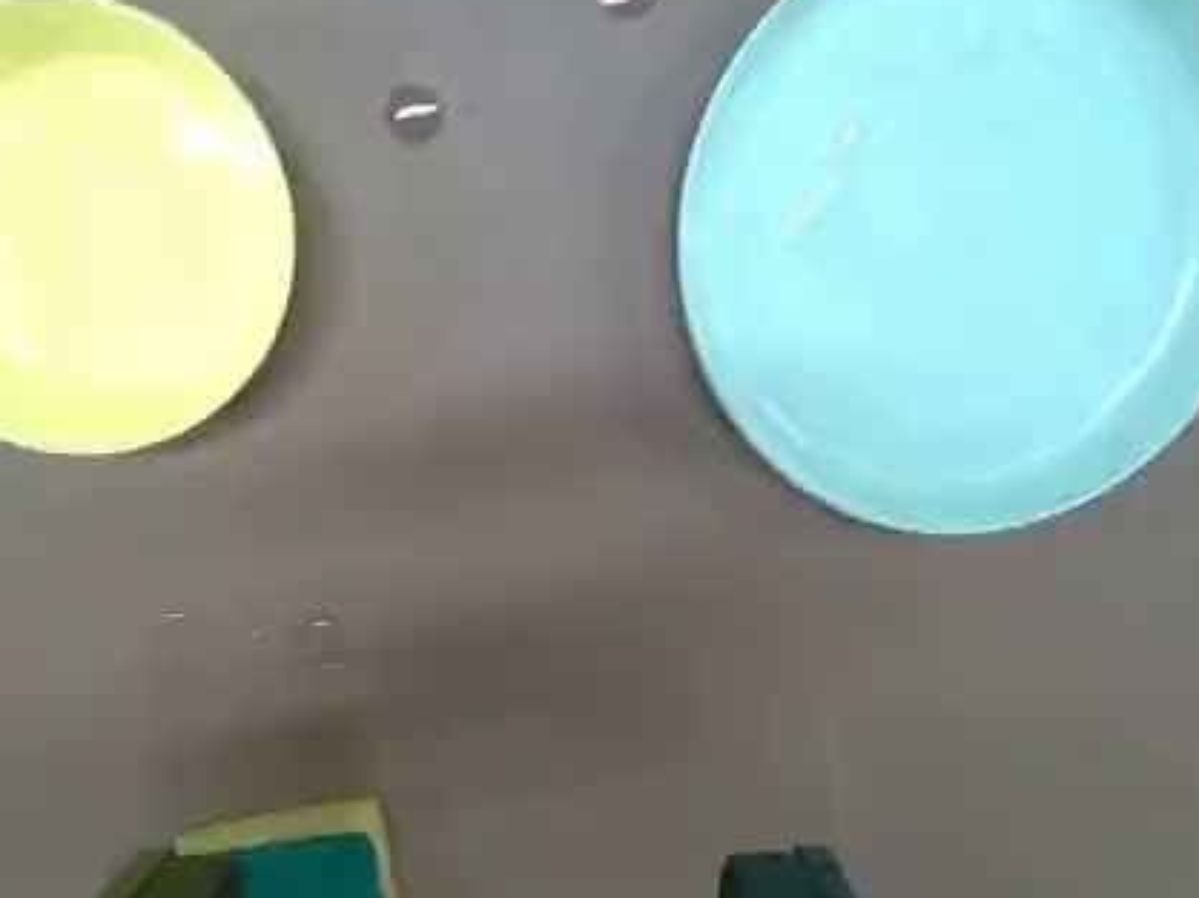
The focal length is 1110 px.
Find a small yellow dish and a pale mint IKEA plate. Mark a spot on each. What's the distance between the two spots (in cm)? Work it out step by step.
Small yellow dish: pixel (64, 216), depth ≈ 32.4 cm
Pale mint IKEA plate: pixel (982, 202), depth ≈ 34.5 cm
Difference across the image ≈ 27.8 cm
Depth difference = 34.5 - 32.4 = 2.1 cm
Total distance = √(difference across the image² + depth difference²) = √(27.8² + 2.1²) = 27.9 cm
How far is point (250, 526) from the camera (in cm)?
35.9
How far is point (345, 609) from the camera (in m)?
0.367
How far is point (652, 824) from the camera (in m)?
0.393
